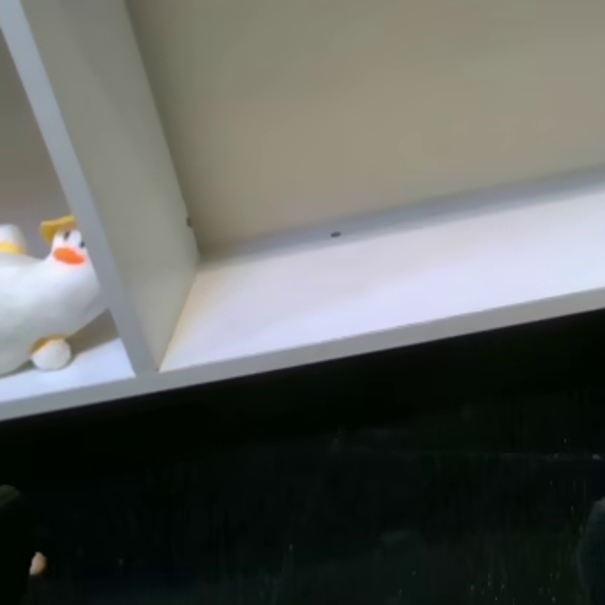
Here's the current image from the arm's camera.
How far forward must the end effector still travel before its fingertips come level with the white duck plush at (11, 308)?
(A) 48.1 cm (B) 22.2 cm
B
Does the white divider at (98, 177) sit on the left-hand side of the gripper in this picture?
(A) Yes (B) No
A
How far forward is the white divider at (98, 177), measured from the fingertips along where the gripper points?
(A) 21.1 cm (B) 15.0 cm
A
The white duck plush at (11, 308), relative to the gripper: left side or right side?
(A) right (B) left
B
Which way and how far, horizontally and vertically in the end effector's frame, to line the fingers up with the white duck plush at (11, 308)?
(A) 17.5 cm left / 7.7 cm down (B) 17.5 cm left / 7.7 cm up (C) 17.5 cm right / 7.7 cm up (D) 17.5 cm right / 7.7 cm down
A
